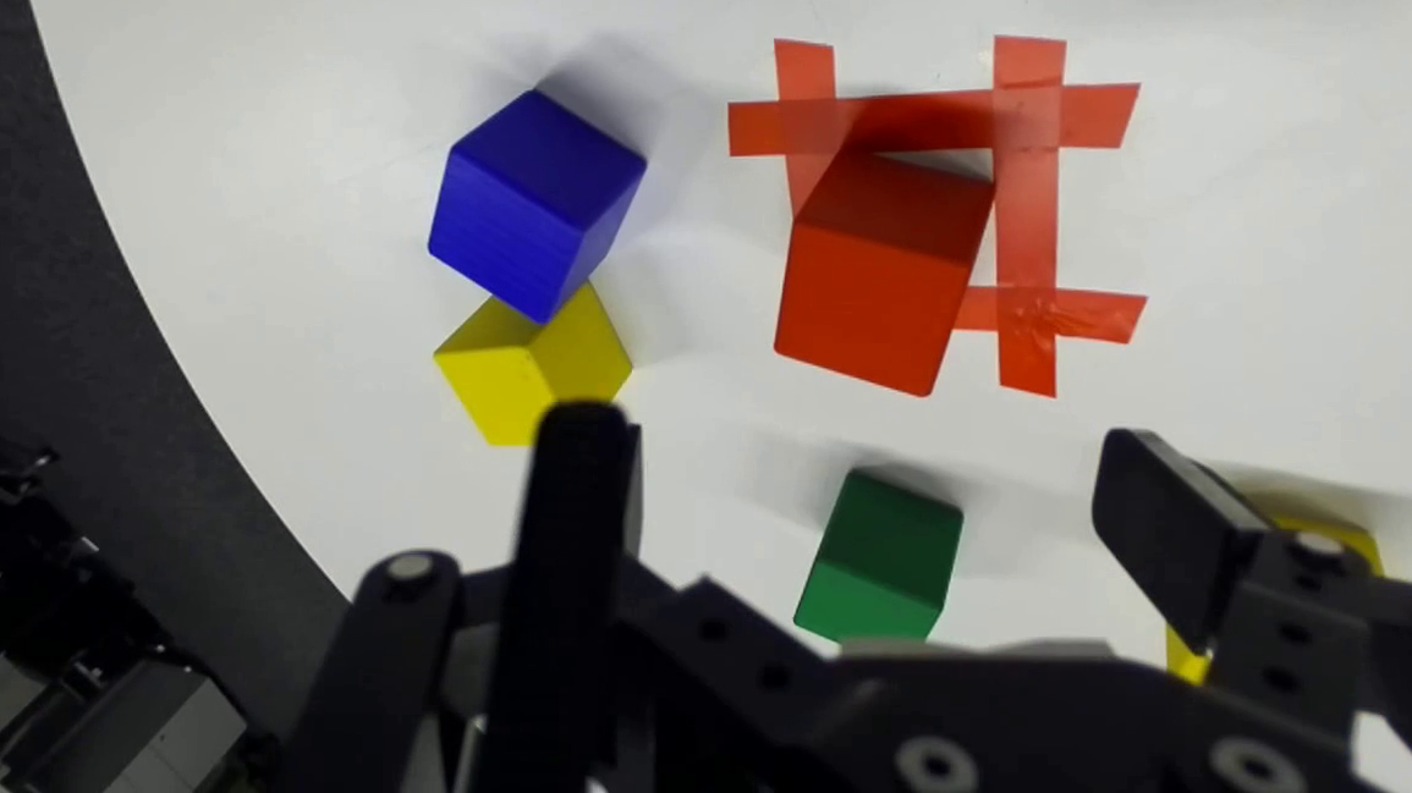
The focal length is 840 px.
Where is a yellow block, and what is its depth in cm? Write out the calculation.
Pixel: (516, 363)
Endpoints: (460, 399), (607, 316)
Size in the image = √((607 − 460)² + (399 − 316)²) = 169 px
Real size ≈ 6.8 cm
Depth = focal length × real size ÷ size in the image = 840 × 6.8 ÷ 169 = 33.8 cm
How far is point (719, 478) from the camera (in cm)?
38.9
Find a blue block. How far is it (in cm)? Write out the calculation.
Pixel: (544, 177)
Endpoints: (477, 282), (580, 120)
Size in the image = √((580 − 477)² + (282 − 120)²) = 192 px
Real size ≈ 6.7 cm
Depth = focal length × real size ÷ size in the image = 840 × 6.7 ÷ 192 = 29.3 cm
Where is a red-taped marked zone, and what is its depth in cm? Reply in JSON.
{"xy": [1038, 116], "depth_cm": 23.8}
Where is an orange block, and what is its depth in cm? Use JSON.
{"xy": [891, 222], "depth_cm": 23.0}
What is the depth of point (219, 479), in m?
2.181
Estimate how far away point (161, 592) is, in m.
2.851
